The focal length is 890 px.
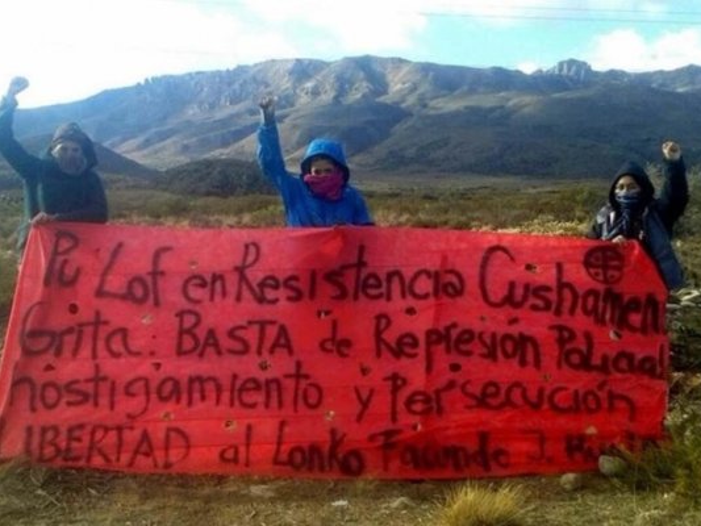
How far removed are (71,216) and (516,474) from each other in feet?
10.1

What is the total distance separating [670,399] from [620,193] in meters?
1.44

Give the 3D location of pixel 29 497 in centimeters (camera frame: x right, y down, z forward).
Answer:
(-157, 115, 434)

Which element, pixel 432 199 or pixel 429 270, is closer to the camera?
pixel 429 270

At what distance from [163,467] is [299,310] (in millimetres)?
1080

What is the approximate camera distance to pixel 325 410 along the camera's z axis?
475cm

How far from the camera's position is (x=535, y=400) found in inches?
192

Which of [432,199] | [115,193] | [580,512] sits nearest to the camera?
[580,512]

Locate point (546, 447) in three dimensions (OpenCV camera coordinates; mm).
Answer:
(1065, 1004, 4831)

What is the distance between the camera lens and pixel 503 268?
16.3 feet

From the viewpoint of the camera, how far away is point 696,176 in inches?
1478

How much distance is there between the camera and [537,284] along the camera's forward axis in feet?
16.3

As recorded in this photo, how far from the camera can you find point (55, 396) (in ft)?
15.3

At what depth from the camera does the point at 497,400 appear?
485 cm

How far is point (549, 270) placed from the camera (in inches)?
197

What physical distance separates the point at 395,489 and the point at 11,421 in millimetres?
2009

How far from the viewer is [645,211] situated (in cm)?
550

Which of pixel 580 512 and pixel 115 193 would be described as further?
pixel 115 193

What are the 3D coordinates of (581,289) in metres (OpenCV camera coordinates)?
(1.30, 0.15, 4.98)

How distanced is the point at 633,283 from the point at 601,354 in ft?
1.44

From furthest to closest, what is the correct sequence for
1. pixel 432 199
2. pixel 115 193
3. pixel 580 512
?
pixel 115 193
pixel 432 199
pixel 580 512

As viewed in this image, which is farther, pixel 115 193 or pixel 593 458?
pixel 115 193

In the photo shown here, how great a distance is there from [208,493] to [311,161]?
82.4 inches
